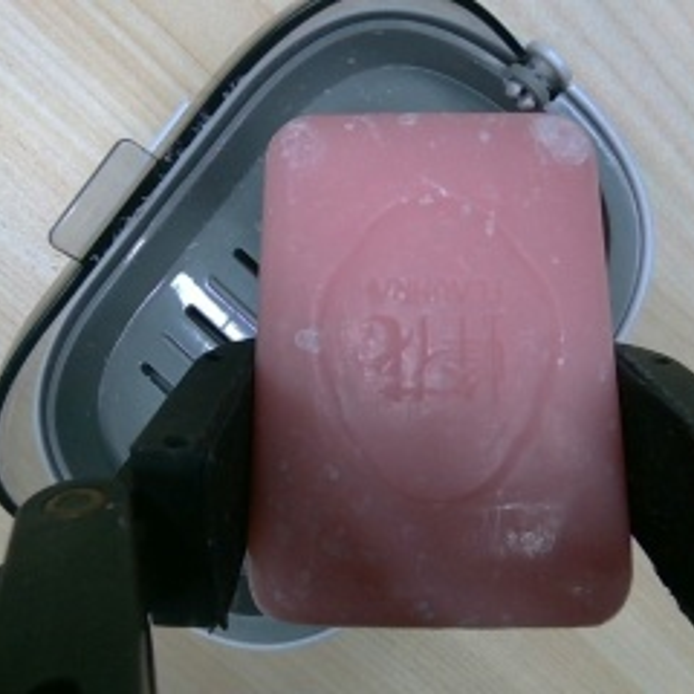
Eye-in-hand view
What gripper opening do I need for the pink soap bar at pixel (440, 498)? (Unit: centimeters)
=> 4.9 cm
